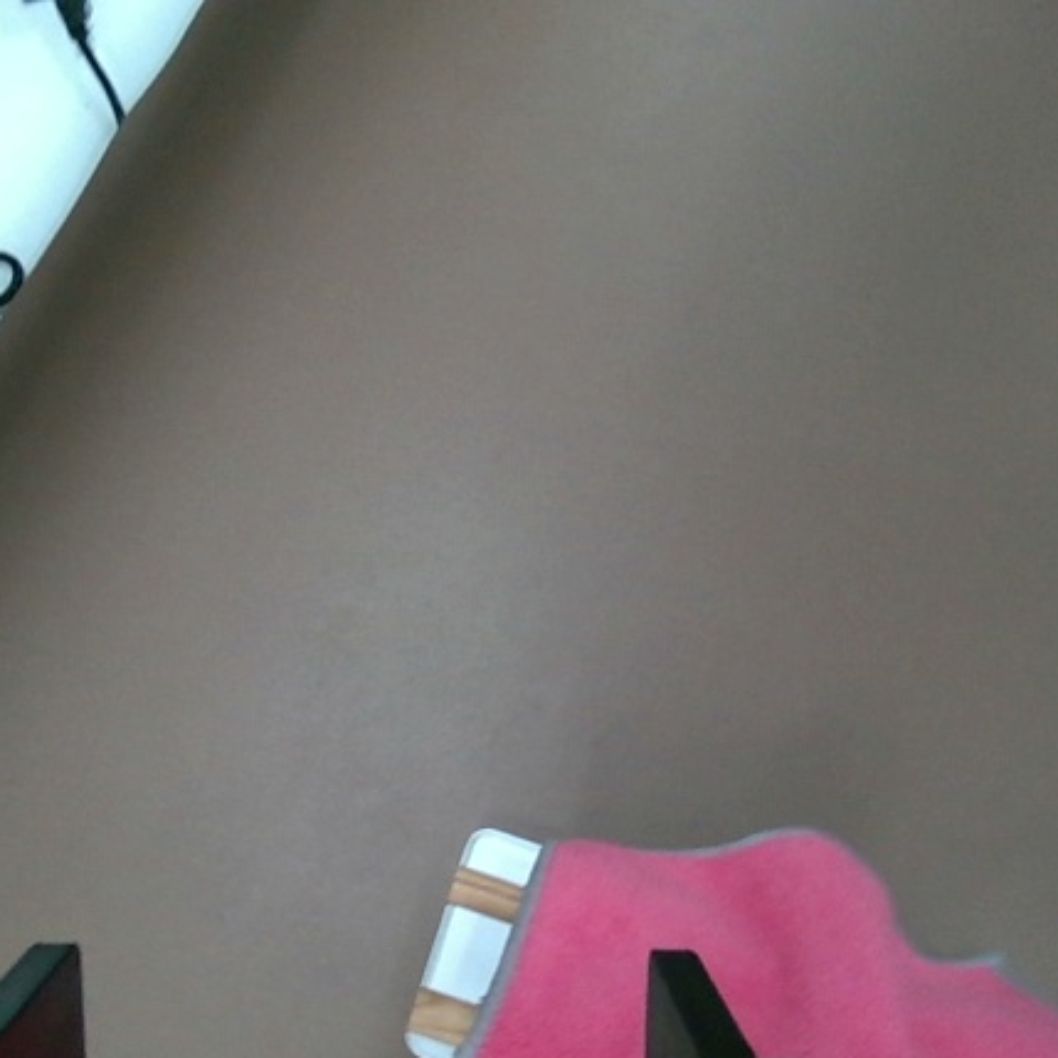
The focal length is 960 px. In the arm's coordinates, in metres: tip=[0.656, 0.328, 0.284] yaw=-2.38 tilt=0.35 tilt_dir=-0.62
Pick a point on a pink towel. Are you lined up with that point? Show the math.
Pink towel: pixel (945, 1046)
Where the gripper would land: (453, 891)
Error right in the image ~ 0.172 m
Error up in the image ~ -0.050 m
Image right, in the arm's axes = (cos(yaw), sin(yaw)) = (cos(-2.38), sin(-2.38)) = (-0.724, -0.690)
Image up, in the arm's axes = (-sin(yaw), cos(yaw)) = (0.690, -0.724)
Move = error right * image right + error up * image up = 0.172 * (-0.724, -0.690) + (-0.050) * (0.690, -0.724) = (-0.159, -0.082) m
Target = tip + move = (0.656, 0.328) + (-0.159, -0.082) = (0.497, 0.246) m
Distance to move = sqrt((-0.159)**2 + (-0.082)**2) = 0.179 m
Lined up (within 0.02 m)? 0.179 >= 0.02, so no
